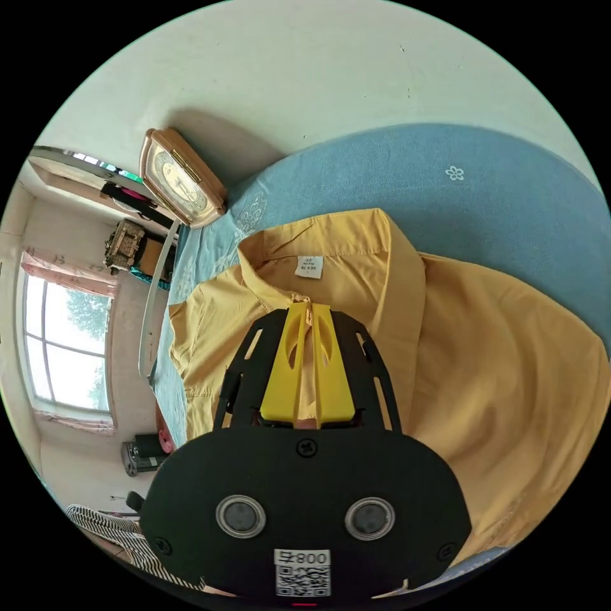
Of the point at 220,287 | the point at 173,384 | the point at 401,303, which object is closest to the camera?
the point at 401,303

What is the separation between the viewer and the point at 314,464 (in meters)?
0.04

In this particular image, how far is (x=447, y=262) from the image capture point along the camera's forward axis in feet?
0.43

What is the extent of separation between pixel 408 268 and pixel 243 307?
0.26m

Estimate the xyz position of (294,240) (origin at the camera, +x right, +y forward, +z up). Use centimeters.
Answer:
(-1.4, 23.4, 9.6)

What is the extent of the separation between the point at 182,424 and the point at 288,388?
0.65 meters

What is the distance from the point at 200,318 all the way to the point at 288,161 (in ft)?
1.47

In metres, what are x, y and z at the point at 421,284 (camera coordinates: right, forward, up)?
(0.105, 0.139, 0.023)

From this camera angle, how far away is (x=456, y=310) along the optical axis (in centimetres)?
12.4

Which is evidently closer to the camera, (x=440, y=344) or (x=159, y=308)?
(x=440, y=344)

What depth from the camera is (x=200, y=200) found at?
51.1cm

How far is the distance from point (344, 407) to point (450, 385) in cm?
12.9

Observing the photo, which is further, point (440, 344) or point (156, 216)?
point (156, 216)

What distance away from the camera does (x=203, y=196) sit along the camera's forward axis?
1.576ft

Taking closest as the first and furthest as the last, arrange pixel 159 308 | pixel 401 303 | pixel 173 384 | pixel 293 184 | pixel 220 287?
pixel 401 303 → pixel 293 184 → pixel 220 287 → pixel 173 384 → pixel 159 308

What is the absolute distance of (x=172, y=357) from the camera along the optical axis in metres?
0.53

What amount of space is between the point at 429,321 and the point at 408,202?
14.0 cm

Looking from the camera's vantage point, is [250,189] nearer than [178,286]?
Yes

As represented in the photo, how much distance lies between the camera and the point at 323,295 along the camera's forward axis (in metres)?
0.21

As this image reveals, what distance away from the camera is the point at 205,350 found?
1.201 ft

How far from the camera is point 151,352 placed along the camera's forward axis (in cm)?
248.1

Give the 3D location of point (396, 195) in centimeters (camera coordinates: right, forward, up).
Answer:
(11.4, 17.7, 14.2)

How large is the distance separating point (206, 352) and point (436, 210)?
47.2 cm
